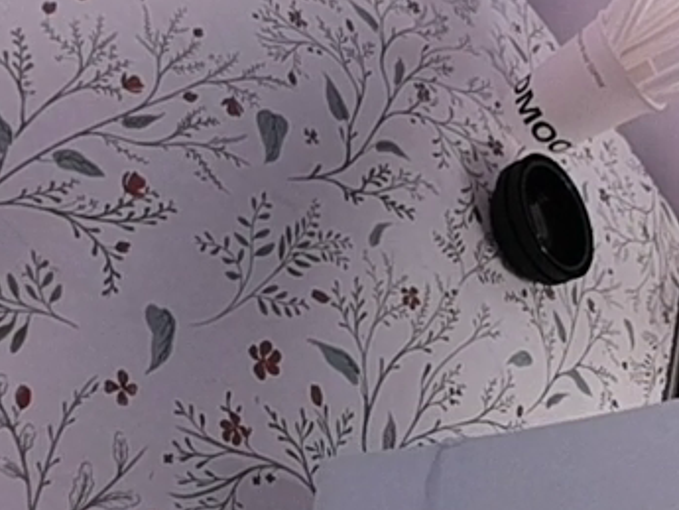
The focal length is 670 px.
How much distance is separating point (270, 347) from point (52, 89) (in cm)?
14.8

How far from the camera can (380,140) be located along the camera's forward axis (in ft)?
1.310

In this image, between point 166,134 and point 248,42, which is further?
point 248,42

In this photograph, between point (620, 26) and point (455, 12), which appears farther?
point (455, 12)

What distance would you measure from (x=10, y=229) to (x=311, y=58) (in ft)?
0.712

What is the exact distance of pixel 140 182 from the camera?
28.1cm

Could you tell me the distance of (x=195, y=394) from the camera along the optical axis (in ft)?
0.848

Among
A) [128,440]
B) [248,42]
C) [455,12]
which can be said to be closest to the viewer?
[128,440]

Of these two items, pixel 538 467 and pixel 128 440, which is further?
pixel 128 440

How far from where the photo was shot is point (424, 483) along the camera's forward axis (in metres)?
0.239

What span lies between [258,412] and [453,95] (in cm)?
29.4

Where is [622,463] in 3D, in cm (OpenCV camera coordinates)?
(8.4, 6.3, 18.3)

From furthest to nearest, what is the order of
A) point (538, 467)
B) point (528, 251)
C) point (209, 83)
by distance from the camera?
point (528, 251), point (209, 83), point (538, 467)

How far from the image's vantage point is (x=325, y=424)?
0.293 metres

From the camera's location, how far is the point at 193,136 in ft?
1.012

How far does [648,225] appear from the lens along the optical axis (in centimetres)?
63.3

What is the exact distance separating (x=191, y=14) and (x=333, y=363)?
0.196 m

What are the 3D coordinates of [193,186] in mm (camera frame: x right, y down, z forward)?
(-66, -31, 299)

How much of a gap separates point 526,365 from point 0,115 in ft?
1.065

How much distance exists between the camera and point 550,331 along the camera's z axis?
435 millimetres

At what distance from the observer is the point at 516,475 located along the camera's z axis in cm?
21.1

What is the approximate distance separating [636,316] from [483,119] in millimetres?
217

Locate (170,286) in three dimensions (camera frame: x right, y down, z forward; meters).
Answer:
(-0.070, 0.013, 0.271)
